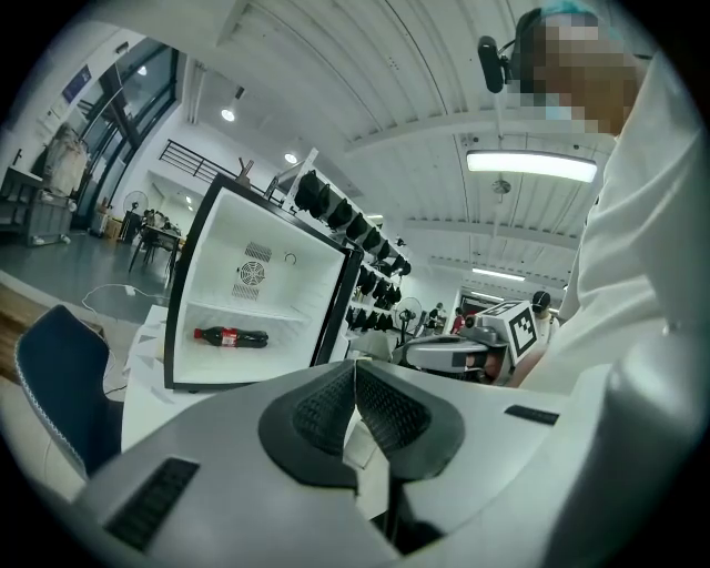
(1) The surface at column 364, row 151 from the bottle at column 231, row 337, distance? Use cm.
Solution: 211 cm.
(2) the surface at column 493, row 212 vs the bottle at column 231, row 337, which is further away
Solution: The surface at column 493, row 212.
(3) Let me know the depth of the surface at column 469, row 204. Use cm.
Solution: 202 cm.
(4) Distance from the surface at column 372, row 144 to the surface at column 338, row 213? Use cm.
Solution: 106 cm.
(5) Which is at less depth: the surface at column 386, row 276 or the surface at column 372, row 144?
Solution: The surface at column 372, row 144.
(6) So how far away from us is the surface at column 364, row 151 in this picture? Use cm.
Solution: 163 cm.
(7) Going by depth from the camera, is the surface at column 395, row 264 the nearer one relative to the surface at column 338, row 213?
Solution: No.
